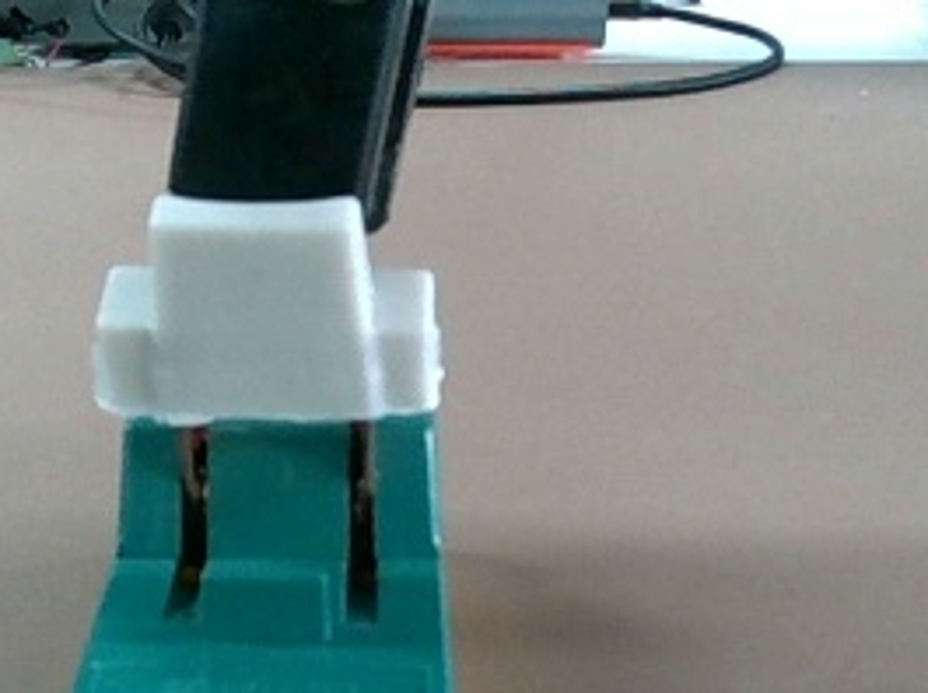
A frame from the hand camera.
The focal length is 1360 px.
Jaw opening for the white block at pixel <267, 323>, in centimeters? I'd say 2.5 centimeters.
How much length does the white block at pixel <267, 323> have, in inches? around 1.6 inches
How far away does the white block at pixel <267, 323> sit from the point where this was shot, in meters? Estimated at 0.152 meters.
